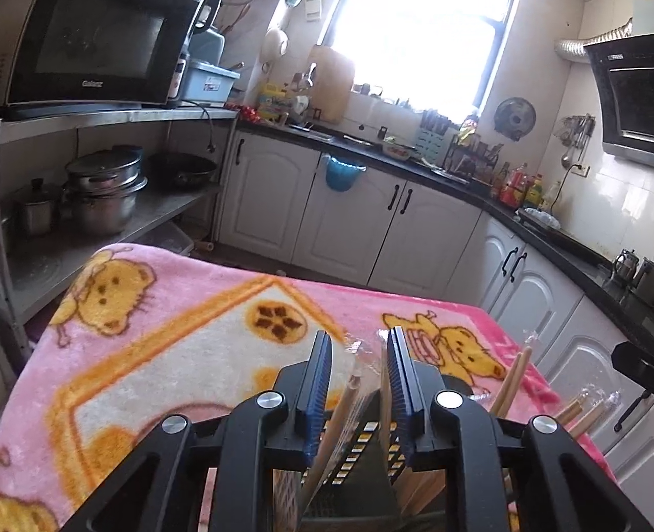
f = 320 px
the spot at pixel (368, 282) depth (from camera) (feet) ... 5
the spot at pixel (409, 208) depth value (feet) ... 5
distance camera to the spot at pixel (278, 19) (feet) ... 5
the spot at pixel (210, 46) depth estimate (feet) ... 4
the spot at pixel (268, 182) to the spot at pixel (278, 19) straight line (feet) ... 3
